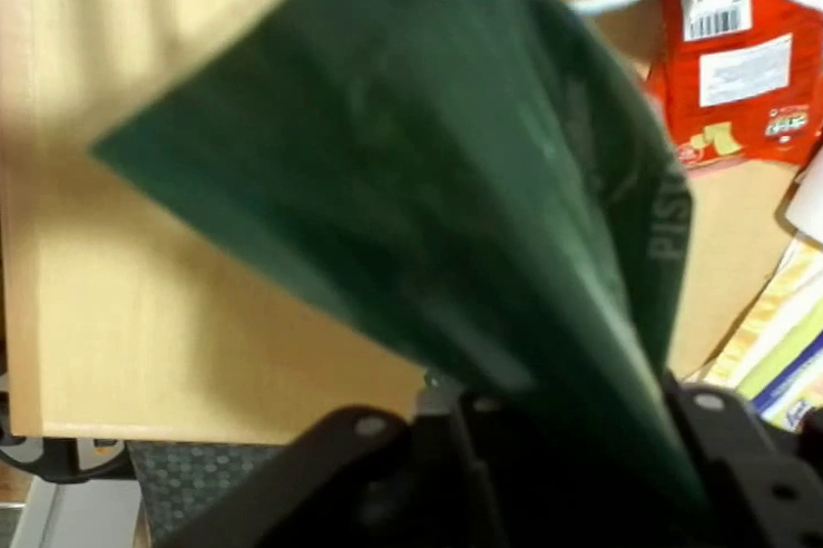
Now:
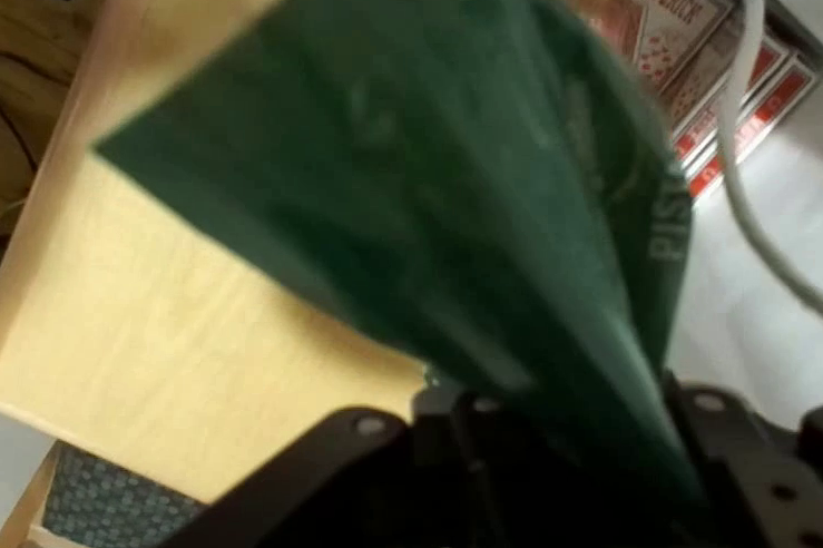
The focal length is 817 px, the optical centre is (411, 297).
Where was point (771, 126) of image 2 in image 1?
out of view
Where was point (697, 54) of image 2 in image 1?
out of view
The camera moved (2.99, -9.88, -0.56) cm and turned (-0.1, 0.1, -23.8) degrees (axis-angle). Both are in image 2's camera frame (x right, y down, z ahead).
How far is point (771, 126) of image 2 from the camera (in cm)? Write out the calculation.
Match in image 1: out of view, so can't triangulate
Depth by eye ≈ 41.3 cm
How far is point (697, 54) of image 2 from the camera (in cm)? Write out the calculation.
Match in image 1: out of view, so can't triangulate
Depth by eye ≈ 45.3 cm
